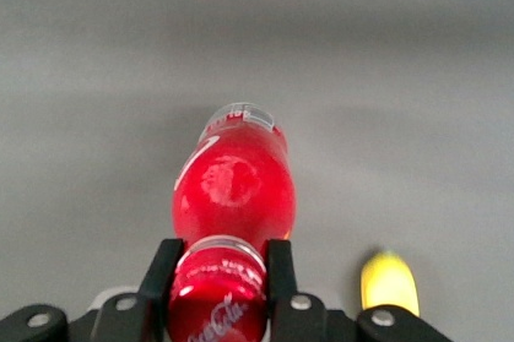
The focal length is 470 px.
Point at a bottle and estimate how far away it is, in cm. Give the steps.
Position in the image: (233, 199)
Opposite edges: (176, 232), (289, 236)
Size in pixels = sqrt((289 - 176)**2 + (236 - 232)**2) = 113 px
Actual size ~ 4.1 cm
Depth = focal length * actual size / size in pixels = 470 * 4.1 / 113 = 17.1 cm
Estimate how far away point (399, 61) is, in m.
0.399
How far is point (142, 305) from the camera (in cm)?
11.0
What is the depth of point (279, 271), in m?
0.126
